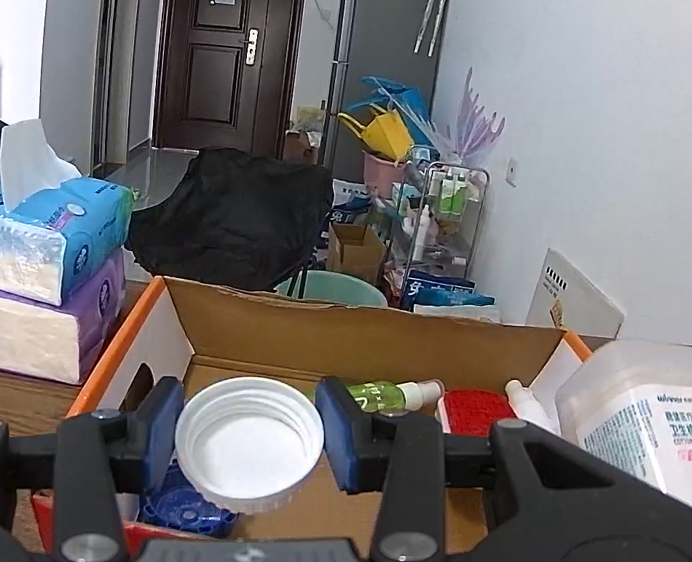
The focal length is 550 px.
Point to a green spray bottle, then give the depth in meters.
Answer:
[388,394], 0.367 meters

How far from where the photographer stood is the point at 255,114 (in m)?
4.382

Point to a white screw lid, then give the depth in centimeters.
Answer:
(250, 445), 13.6 centimeters

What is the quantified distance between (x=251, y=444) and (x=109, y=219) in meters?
0.299

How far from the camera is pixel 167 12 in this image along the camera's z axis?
12.973 feet

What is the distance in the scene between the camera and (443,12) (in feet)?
8.656

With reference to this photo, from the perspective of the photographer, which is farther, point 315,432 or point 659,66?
point 659,66

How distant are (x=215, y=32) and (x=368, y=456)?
4.607 metres

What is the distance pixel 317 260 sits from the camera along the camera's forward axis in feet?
8.284

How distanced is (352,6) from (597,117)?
1.778 m

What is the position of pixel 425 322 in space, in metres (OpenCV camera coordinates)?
(0.060, 0.030, 0.403)

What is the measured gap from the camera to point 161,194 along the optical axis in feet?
10.537

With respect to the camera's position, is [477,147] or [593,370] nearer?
[593,370]

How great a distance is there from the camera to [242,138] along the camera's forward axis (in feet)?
14.621

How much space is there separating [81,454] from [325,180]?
1541 mm

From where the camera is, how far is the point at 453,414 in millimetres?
337

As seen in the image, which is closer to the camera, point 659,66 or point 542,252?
point 659,66

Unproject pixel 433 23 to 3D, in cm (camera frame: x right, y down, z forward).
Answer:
(51.1, -135.4, 266.6)

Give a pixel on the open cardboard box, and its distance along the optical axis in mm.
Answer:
(349, 325), 399 mm

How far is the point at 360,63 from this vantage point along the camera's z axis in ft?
8.958
